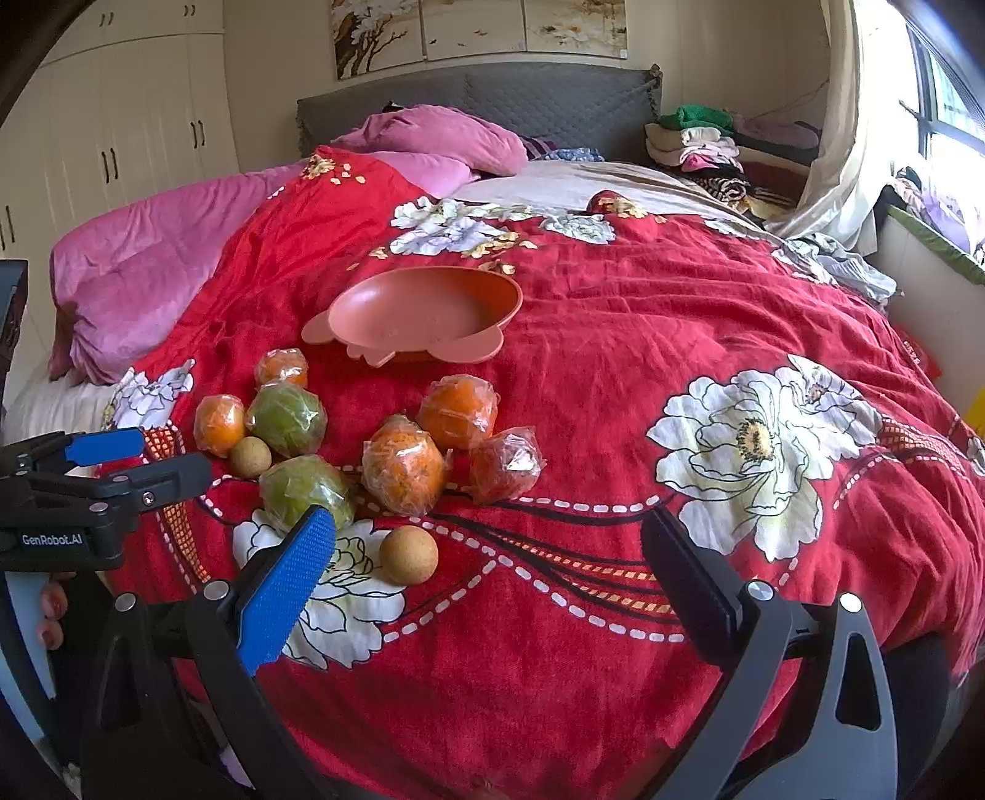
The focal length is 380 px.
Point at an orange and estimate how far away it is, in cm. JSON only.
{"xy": [456, 412], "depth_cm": 18.7}
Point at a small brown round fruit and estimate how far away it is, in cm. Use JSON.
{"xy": [408, 551], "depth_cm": 14.5}
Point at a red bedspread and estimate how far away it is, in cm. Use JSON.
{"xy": [675, 368], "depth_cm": 21.5}
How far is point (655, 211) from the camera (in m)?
0.644
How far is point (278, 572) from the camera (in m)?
0.075
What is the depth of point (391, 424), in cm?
18.4
